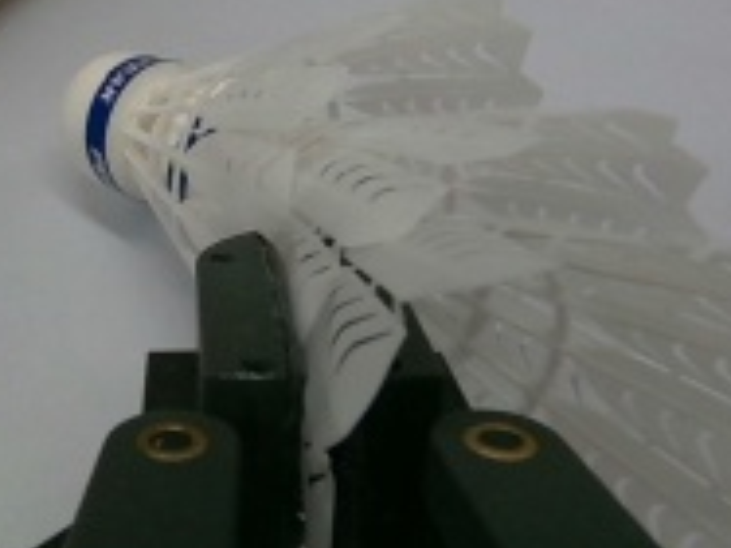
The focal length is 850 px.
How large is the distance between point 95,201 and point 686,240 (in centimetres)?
10.3

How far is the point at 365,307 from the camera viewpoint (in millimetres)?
90

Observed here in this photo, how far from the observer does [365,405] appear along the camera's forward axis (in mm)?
80

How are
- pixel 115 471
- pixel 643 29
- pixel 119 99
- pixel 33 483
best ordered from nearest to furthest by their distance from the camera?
pixel 115 471 → pixel 33 483 → pixel 119 99 → pixel 643 29

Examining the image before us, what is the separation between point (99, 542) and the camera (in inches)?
2.29

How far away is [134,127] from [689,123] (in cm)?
10.3

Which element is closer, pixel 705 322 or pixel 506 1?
pixel 705 322

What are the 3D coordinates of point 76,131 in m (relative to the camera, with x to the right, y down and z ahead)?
(-0.055, -0.027, 0.154)

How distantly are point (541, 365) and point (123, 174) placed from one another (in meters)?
0.077

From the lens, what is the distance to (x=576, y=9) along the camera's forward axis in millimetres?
190

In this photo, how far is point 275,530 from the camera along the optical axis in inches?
3.08

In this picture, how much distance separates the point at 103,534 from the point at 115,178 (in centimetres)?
10.1

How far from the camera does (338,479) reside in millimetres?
81

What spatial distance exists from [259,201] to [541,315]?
1.88 inches

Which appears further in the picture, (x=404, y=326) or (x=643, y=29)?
(x=643, y=29)

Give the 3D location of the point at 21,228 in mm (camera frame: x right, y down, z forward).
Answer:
(-66, -9, 155)

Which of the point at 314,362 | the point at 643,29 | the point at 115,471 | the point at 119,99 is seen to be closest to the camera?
the point at 115,471

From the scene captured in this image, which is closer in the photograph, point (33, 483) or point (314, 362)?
point (314, 362)

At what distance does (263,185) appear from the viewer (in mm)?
111

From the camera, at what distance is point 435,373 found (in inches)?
3.23

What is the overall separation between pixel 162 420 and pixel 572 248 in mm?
83

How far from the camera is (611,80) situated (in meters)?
0.178

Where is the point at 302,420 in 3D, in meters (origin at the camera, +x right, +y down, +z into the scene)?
(-0.006, 0.014, 0.083)
